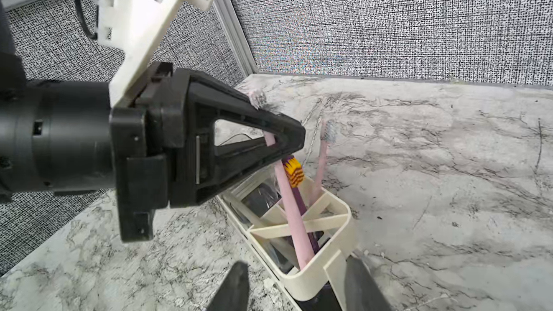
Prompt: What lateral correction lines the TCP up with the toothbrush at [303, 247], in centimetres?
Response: Right 0.4cm.

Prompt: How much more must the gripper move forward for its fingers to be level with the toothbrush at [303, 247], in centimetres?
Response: 9.0cm.

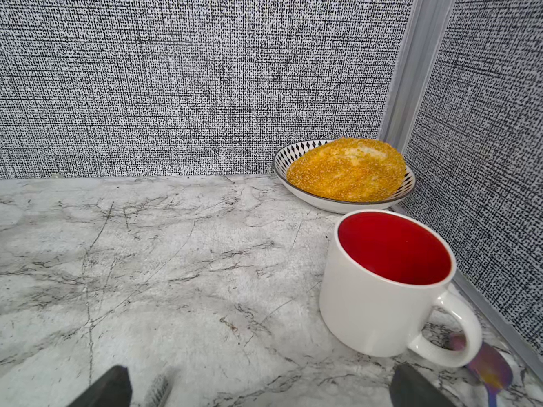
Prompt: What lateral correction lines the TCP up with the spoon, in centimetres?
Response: Right 17.2cm.

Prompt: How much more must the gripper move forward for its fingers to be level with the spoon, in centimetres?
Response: 8.0cm.

